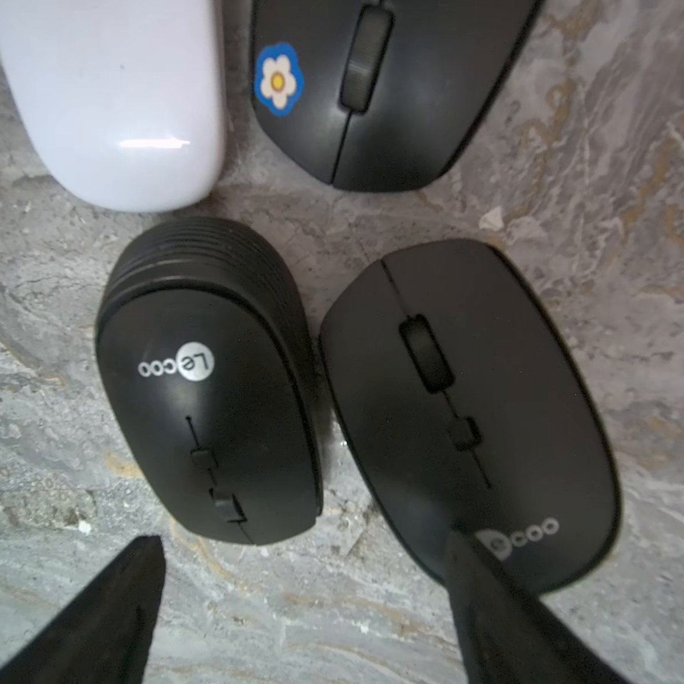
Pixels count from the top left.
How far is the black mouse located at column 468, row 416 laterally from where the fingertips are? No need to be exact. Answer: Right: 4cm
From the gripper's perspective, how far above or below its aim is the flower sticker located at column 278, row 81? No need to be exact. Answer: Up: 10cm
Quick check: fingertips to the flower sticker located at column 278, row 81, along the approach axis, how far? No need to be exact. Answer: 4cm
